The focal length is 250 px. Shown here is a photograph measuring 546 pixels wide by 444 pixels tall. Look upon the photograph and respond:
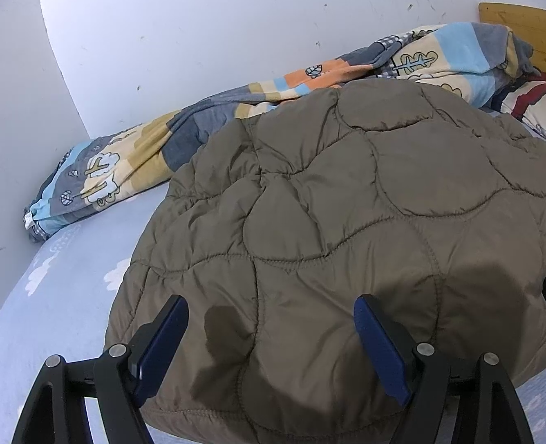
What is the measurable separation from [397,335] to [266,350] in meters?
0.067

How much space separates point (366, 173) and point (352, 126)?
6.3cm

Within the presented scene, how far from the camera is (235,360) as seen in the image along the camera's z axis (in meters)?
0.114

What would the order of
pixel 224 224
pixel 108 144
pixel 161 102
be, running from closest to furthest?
1. pixel 224 224
2. pixel 108 144
3. pixel 161 102

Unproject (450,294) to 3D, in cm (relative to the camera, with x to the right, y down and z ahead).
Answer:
(8.0, 3.2, 8.9)

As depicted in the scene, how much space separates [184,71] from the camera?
797mm

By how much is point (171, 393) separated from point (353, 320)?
0.354 ft

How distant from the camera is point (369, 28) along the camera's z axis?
68.3 centimetres

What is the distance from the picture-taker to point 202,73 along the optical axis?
2.652 feet

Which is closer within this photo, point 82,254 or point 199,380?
point 199,380

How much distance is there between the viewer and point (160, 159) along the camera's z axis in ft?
1.673

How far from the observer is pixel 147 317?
5.63 inches

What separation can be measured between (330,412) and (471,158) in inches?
6.69

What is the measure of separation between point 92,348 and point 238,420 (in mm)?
247

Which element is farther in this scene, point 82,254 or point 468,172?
point 82,254

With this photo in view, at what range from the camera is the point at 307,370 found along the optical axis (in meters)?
0.100

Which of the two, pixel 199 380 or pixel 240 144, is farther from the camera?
pixel 240 144

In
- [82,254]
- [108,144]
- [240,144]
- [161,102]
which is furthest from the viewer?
[161,102]

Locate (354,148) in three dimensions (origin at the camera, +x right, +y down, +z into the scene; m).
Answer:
(0.059, -0.054, 0.171)

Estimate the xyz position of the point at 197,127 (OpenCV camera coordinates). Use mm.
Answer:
(-163, -205, 501)

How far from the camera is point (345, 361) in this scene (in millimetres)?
97

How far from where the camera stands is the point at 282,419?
0.296ft
